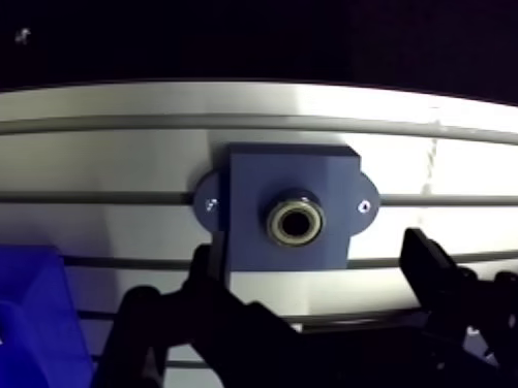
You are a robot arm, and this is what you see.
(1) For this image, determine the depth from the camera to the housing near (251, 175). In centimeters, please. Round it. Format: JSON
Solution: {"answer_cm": 22}
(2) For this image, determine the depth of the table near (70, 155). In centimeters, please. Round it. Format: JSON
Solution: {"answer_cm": 24}
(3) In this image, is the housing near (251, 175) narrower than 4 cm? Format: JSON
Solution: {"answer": false}
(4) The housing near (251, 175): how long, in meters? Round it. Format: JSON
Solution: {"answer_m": 0.12}
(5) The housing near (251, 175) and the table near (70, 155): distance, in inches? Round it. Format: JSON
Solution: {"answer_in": 5}
